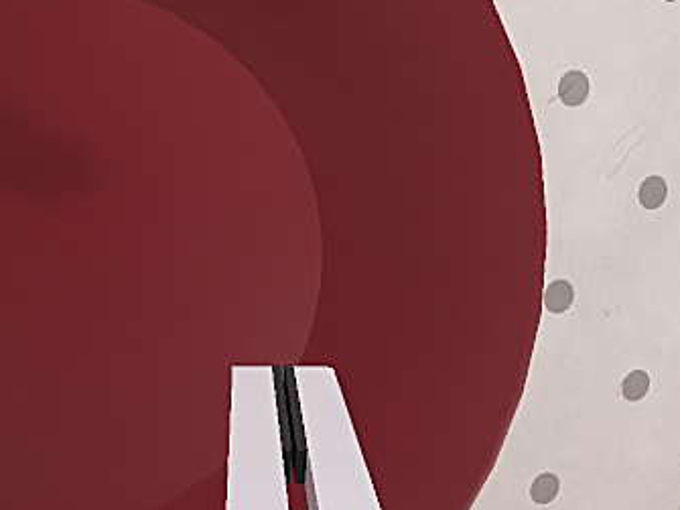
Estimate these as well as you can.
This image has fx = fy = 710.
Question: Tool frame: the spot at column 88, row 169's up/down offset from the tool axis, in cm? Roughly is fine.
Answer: Up: 3cm.

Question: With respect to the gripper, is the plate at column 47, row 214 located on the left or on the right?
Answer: Left.

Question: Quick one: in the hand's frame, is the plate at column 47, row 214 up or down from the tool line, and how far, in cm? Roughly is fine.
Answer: Up: 2cm.

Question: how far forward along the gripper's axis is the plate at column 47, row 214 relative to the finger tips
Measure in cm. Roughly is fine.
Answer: Around 3cm.

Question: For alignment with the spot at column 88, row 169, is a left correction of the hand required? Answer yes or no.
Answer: Yes.

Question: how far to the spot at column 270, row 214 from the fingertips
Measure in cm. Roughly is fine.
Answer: Around 5cm.

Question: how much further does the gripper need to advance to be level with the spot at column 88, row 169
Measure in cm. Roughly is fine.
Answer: Around 4cm.

